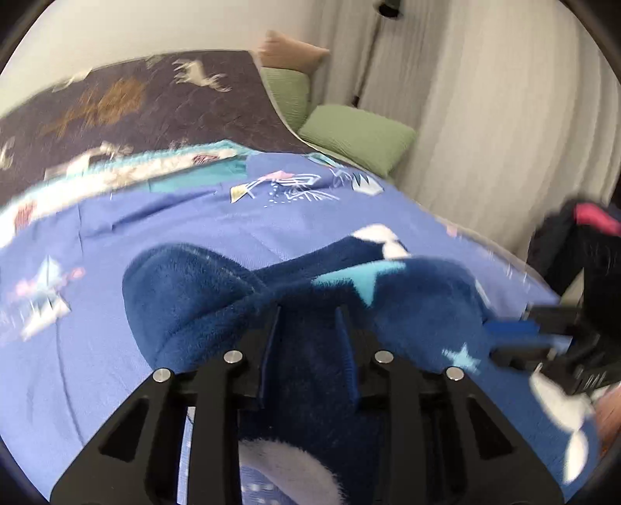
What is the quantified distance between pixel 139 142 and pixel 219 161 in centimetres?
30.8

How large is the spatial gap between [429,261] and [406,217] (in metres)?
0.30

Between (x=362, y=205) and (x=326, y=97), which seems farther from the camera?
(x=326, y=97)

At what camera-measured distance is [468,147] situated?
0.84 meters

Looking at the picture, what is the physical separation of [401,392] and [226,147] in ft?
2.60

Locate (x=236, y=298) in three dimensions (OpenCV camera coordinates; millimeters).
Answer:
(-34, 22, 108)

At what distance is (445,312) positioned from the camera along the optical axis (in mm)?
126

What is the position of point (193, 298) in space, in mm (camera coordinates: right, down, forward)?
(-55, 23, 103)

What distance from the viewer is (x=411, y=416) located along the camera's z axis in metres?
0.05

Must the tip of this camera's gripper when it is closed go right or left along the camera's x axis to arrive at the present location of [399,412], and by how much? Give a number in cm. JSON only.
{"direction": "right", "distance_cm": 2.6}

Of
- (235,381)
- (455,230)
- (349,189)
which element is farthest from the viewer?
(455,230)

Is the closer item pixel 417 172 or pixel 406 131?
pixel 406 131

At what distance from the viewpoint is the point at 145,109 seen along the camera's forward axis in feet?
1.97

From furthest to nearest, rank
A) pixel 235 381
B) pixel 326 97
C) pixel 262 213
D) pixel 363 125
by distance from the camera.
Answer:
1. pixel 326 97
2. pixel 363 125
3. pixel 262 213
4. pixel 235 381

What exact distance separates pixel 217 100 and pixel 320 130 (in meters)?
0.52

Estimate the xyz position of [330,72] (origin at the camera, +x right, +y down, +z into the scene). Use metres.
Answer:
(0.133, -1.068, 1.123)

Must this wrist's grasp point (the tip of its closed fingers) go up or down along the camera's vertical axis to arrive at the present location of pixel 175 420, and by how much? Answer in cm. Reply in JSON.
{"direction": "down", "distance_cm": 1.9}

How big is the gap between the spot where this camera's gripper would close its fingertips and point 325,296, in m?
0.02

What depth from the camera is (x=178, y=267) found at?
110mm

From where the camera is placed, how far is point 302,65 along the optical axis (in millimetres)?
1056

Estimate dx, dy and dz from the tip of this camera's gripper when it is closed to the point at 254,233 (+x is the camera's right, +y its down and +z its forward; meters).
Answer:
(-0.062, -0.056, 0.141)

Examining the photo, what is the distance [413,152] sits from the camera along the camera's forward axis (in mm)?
1040

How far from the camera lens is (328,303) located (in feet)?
0.40

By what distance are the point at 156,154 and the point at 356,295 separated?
0.71 m

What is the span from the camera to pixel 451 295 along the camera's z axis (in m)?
0.14

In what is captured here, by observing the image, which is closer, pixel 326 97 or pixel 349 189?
pixel 349 189

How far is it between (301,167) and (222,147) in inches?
13.48
